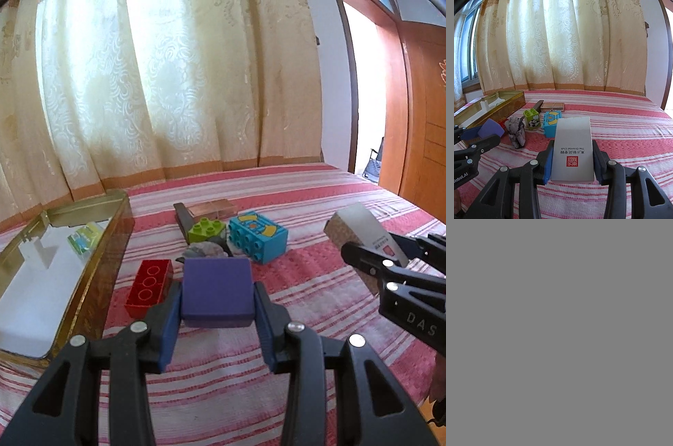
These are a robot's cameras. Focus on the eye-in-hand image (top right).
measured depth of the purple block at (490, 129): 12.0 centimetres.
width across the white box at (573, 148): 3.9 centimetres.
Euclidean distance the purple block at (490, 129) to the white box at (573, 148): 12.6 centimetres.
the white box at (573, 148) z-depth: 10.0 centimetres.
